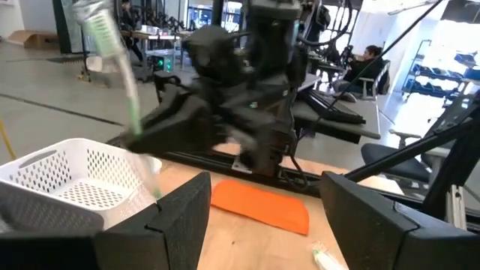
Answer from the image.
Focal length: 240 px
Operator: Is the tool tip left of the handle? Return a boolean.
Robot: False
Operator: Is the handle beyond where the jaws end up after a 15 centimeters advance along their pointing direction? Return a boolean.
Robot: True
